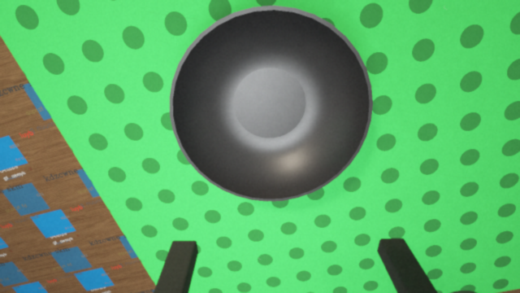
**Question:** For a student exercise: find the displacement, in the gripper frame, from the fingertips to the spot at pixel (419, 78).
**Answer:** Right: 15 centimeters, up: 2 centimeters and forward: 20 centimeters.

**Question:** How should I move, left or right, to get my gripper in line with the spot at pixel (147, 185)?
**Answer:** Left.

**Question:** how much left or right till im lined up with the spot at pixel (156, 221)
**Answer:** Left: 14 centimeters.

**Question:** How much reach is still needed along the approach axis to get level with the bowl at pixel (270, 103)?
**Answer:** 20 centimeters.

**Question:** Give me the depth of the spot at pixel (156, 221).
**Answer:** 36 centimeters.

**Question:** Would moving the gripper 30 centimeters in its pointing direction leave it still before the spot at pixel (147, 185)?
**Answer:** No.

